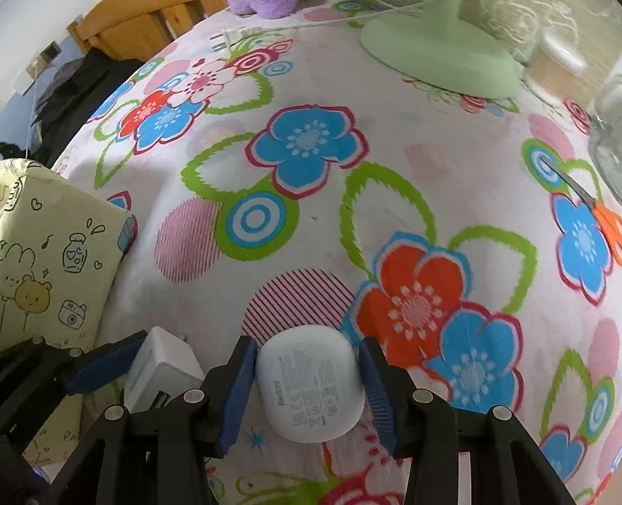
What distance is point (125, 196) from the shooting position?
0.182 meters

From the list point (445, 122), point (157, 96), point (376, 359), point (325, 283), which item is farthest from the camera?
point (157, 96)

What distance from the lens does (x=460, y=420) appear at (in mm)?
64

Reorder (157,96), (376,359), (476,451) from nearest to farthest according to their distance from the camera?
1. (476,451)
2. (376,359)
3. (157,96)

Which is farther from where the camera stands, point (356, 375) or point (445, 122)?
point (445, 122)

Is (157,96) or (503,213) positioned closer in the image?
(503,213)

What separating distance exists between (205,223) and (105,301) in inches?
3.64

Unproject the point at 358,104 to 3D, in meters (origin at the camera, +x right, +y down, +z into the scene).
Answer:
(0.036, -0.112, 0.183)

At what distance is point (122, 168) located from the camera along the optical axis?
19.4 centimetres

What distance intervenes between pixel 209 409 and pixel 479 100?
0.276 metres

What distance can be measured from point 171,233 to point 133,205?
53mm

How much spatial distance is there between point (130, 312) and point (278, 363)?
0.373ft

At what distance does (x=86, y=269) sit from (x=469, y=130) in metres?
0.276

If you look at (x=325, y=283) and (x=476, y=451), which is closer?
(x=476, y=451)

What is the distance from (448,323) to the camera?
12.7cm

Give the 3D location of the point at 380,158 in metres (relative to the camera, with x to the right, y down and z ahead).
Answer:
(0.044, -0.060, 0.164)

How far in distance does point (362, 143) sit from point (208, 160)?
0.353ft

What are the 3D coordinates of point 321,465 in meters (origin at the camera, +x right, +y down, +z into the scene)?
(0.006, 0.107, 0.109)

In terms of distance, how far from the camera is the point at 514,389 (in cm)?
10.8

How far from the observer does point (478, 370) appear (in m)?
0.116

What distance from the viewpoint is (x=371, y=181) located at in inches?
6.24

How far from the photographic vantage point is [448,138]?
166mm

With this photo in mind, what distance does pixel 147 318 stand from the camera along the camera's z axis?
5.73 inches
